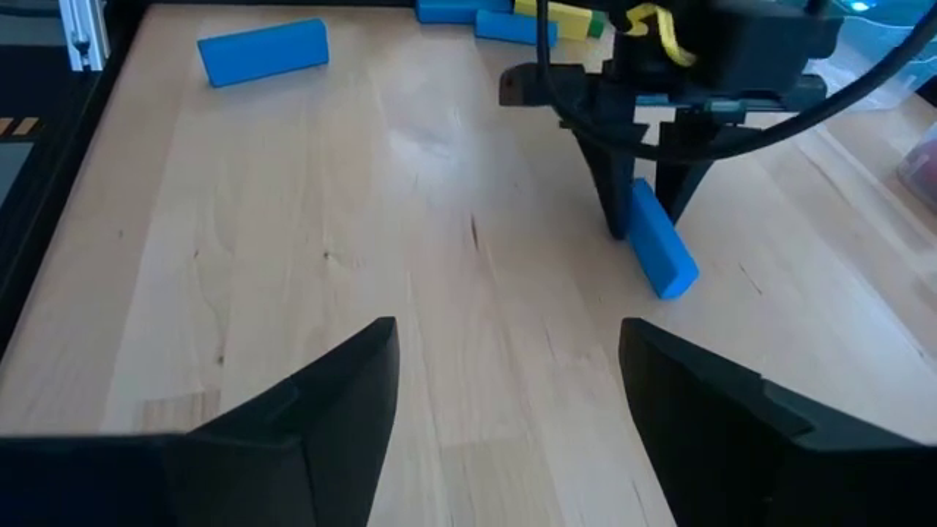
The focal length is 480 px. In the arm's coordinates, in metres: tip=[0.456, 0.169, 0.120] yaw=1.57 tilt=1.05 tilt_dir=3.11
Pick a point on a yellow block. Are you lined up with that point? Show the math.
Yellow block: at (567, 30)
Going straight down, the gripper lands at: (475, 484)
Offset right in the picture ≈ 0.091 m
Offset up in the picture ≈ 0.401 m
Picture right, in the arm's axes = (cos(yaw), sin(yaw)) = (cos(1.57), sin(1.57)) = (0.001, 1.000)
Picture up, in the arm's axes = (-sin(yaw), cos(yaw)) = (-1.000, 0.001)
Move = offset right × picture right + offset up × picture up = 0.091 × (0.001, 1.000) + 0.401 × (-1.000, 0.001) = (-0.401, 0.091) m
Target = tip + move = (0.456, 0.169) + (-0.401, 0.091) = (0.055, 0.260) m
Distance to move = √((-0.401)² + 0.091²) = 0.411 m
Lined up (within 0.02 m)? 0.411 ≥ 0.02, so no
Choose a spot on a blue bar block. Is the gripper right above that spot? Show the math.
Blue bar block: at (502, 27)
Going straight down, the gripper lands at: (475, 484)
Offset right in the picture ≈ 0.028 m
Offset up in the picture ≈ 0.383 m
Picture right, in the arm's axes = (cos(yaw), sin(yaw)) = (cos(1.57), sin(1.57)) = (0.001, 1.000)
Picture up, in the arm's axes = (-sin(yaw), cos(yaw)) = (-1.000, 0.001)
Move = offset right × picture right + offset up × picture up = 0.028 × (0.001, 1.000) + 0.383 × (-1.000, 0.001) = (-0.383, 0.028) m
Target = tip + move = (0.456, 0.169) + (-0.383, 0.028) = (0.073, 0.197) m
Distance to move = √((-0.383)² + 0.028²) = 0.384 m
Lined up (within 0.02 m)? 0.384 ≥ 0.02, so no
